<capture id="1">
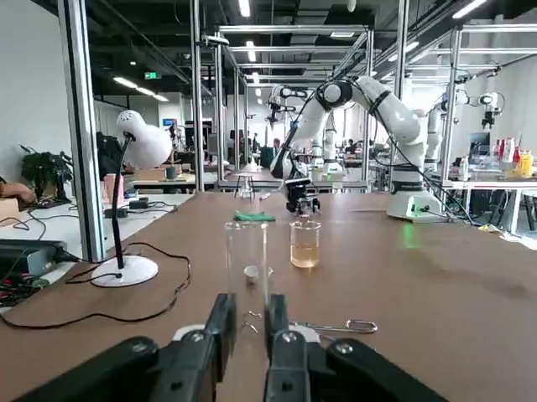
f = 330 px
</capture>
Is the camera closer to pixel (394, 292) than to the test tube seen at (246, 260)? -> no
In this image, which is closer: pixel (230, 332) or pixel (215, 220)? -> pixel (230, 332)
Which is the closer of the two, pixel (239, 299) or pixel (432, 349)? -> pixel (239, 299)
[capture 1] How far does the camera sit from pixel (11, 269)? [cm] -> 67.7cm
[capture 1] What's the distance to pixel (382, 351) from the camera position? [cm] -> 45.4cm
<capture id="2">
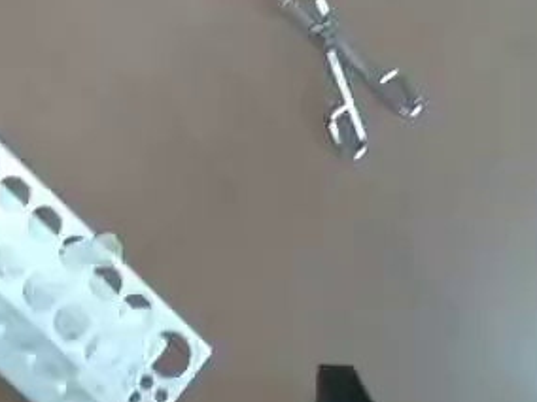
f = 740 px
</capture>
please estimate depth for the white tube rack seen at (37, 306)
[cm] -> 45.4cm
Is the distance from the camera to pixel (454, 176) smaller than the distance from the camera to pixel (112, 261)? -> no
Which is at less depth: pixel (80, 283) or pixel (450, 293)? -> pixel (80, 283)
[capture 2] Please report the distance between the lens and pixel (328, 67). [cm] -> 70.7cm
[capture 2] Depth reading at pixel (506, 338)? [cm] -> 75.2cm
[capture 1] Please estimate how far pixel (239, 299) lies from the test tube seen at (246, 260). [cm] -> 1.7cm
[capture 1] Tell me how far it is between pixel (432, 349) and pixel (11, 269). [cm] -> 80.5cm
